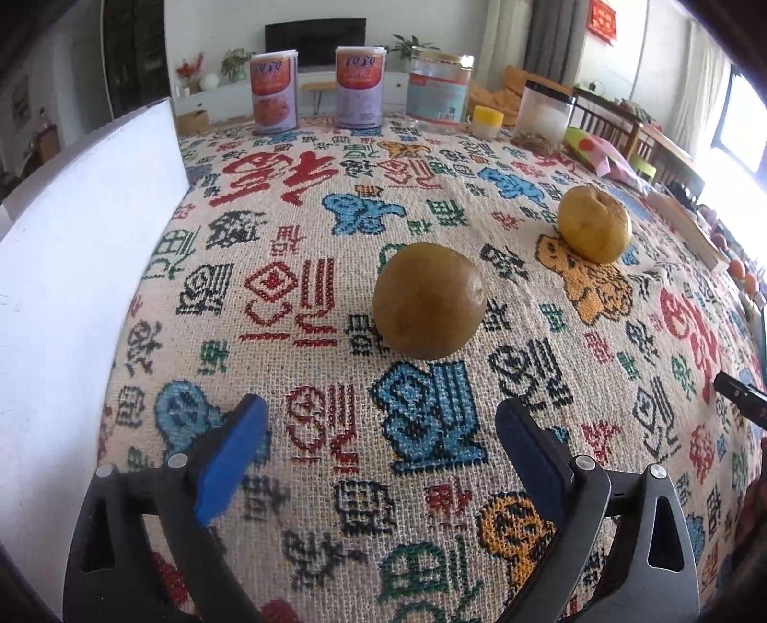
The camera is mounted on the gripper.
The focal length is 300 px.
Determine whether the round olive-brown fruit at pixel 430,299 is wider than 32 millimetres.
yes
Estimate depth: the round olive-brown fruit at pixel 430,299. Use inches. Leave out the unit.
4.2
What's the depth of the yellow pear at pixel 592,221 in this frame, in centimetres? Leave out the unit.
16.9
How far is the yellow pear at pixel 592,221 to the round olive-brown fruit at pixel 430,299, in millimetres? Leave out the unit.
166
